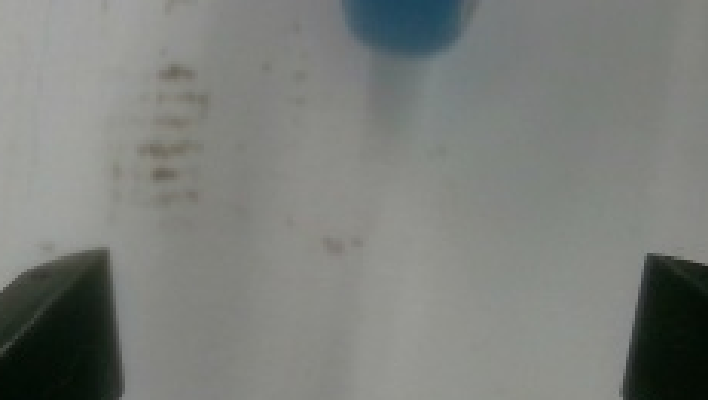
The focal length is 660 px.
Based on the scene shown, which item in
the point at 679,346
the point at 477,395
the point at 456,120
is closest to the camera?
the point at 679,346

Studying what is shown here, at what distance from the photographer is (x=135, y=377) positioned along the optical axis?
270mm

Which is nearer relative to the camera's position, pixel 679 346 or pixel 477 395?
pixel 679 346

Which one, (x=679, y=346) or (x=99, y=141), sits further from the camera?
(x=99, y=141)

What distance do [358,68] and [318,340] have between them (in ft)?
0.385

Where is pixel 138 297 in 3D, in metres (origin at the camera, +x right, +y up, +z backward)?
(-0.092, -0.042, -0.276)

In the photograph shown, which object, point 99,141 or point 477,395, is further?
point 99,141

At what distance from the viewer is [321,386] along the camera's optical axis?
0.882 feet

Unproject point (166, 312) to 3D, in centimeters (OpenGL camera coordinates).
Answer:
(-8.0, -4.8, -27.5)

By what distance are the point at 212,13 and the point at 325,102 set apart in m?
0.065

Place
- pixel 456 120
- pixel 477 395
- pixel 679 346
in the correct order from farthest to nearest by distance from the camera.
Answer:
pixel 456 120
pixel 477 395
pixel 679 346

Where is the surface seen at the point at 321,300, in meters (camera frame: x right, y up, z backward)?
(-0.014, -0.042, -0.275)

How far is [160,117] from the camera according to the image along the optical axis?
290 mm

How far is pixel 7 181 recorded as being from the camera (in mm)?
287

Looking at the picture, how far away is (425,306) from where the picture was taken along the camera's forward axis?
10.81 inches

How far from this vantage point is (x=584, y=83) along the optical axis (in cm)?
29.0

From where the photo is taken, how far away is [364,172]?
0.285 metres

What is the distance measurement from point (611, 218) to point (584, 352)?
0.185 feet

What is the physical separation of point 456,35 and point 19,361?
0.243 metres

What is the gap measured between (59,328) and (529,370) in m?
0.224

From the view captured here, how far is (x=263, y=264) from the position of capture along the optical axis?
0.278 metres

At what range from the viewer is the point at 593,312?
274 millimetres
